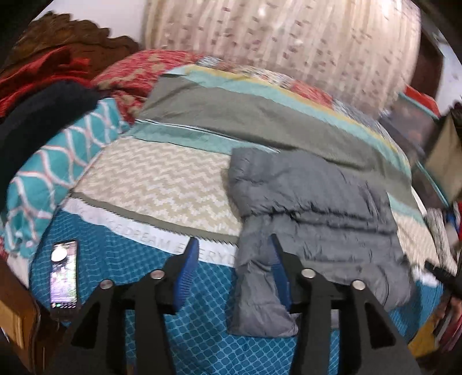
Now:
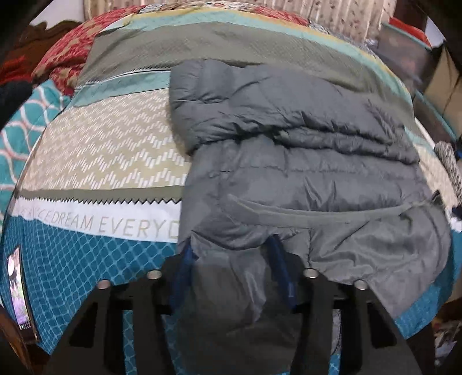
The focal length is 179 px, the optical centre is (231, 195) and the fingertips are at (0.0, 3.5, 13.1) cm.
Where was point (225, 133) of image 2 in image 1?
[266, 211]
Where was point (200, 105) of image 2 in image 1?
[251, 186]
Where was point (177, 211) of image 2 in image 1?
[233, 250]
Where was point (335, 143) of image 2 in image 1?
[327, 221]
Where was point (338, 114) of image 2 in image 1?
[335, 201]
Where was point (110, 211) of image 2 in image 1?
[185, 240]
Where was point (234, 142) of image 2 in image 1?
[269, 216]
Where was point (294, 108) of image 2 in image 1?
[307, 197]
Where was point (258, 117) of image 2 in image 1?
[285, 204]
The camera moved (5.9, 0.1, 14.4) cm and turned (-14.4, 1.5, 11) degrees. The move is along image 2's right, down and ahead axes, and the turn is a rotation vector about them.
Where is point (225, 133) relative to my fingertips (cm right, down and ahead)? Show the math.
In image 1: (266, 211)
Lens distortion: small
With the camera's turn undone = (266, 211) rotated by (14.4, -1.5, -11) degrees = (260, 159)
Disparity in x = 260 - 225 = 35 px
Pixels from centre = 260 - 231 = 29 px
Depth = (focal length * move right - pixels from centre * move ahead) / disparity = (179 * 5.9 - 29 * 14.4) / 35 = (1056.1 - 417.6) / 35 = 638.5 / 35 = 18.2 cm
Right of the camera ~ -0.6 cm
Down from the camera ~ -6.6 cm
From the fingertips = (right, down, depth) - fingertips = (-0.6, -6.6, 18.2) - (0.0, 3.5, 13.1) = (-0.6, -10.1, 5.1) cm
Is that point where the fingertips would close? no
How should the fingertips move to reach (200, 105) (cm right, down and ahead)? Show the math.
In image 1: (251, 186)
Lens distortion: too large to triangulate
Estimated depth ~ 20.3 cm
Right of the camera ~ -4.0 cm
Down from the camera ~ -11.5 cm
From the fingertips = (right, down, depth) - fingertips = (-4.0, -11.5, 20.3) - (0.0, 3.5, 13.1) = (-4.0, -15.0, 7.2) cm
Is that point where the fingertips would close? no
